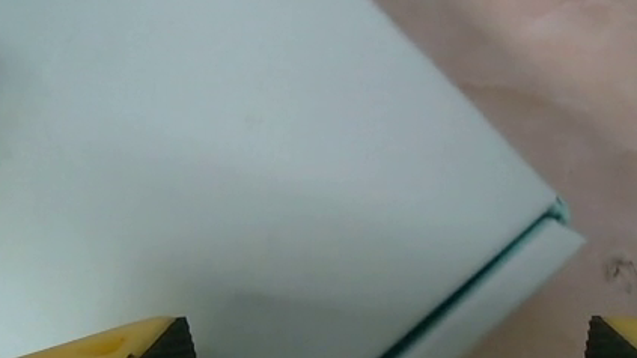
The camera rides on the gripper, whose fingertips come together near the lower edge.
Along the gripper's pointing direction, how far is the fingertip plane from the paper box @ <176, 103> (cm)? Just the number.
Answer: 3.1
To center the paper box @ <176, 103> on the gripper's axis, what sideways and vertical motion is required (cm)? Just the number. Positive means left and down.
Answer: 3.9, -2.9
